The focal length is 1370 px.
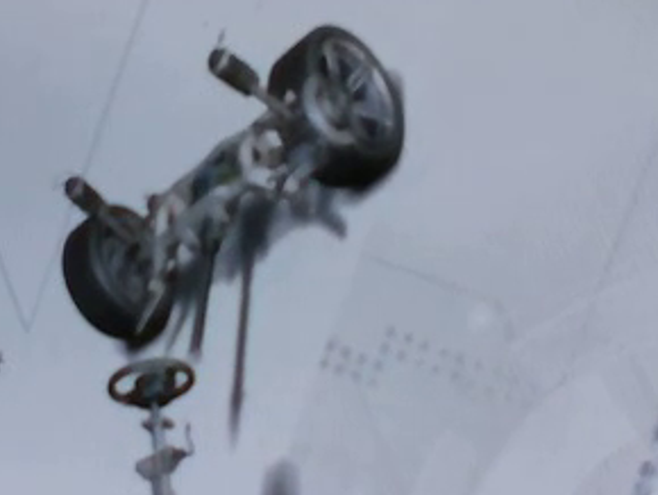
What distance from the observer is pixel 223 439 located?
218 millimetres

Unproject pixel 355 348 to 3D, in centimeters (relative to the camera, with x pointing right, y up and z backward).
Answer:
(0.4, -1.6, -21.4)

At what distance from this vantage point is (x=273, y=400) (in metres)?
0.216

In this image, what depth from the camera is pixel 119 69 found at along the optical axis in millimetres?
229

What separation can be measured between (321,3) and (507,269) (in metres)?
0.052

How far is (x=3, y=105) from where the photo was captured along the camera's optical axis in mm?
234

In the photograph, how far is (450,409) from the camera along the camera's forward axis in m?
0.209

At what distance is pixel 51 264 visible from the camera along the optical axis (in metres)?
0.229

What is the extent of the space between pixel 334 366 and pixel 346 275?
0.56 inches

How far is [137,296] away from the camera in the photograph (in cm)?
22.4

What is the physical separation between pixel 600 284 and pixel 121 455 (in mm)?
80

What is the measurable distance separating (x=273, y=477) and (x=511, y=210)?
0.055m

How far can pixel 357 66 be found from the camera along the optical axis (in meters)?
0.218

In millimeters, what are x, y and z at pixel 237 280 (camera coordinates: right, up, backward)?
(-15, -5, -220)

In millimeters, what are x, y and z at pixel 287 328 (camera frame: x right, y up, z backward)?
(-7, -13, -217)

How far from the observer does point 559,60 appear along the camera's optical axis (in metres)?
0.210

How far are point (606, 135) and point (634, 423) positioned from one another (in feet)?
0.137

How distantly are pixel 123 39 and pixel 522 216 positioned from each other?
0.072 m
